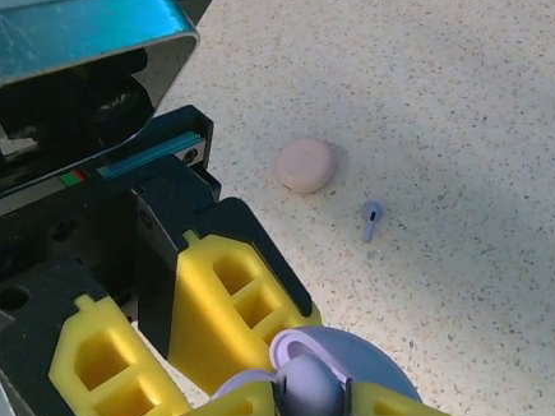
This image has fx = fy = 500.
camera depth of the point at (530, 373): 30.8 centimetres
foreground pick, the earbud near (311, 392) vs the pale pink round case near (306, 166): the earbud
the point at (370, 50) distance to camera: 47.5 centimetres
